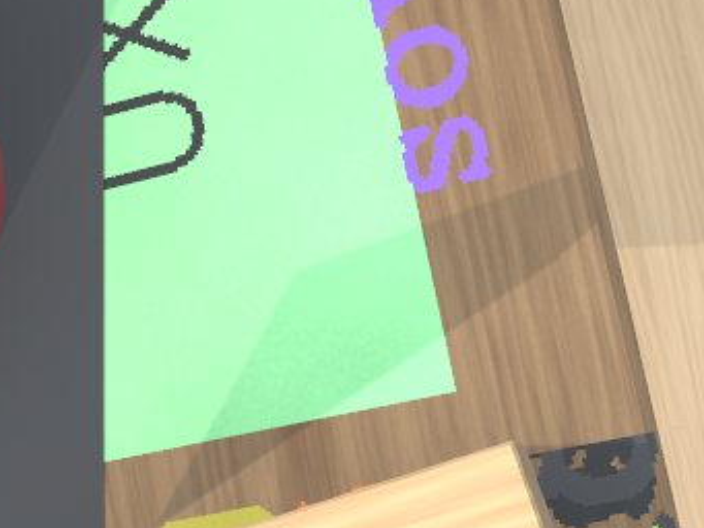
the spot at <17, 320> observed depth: 23.9 centimetres
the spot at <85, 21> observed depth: 24.5 centimetres
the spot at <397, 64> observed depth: 23.6 centimetres
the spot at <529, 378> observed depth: 22.6 centimetres
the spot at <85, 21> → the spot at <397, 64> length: 5.4 centimetres
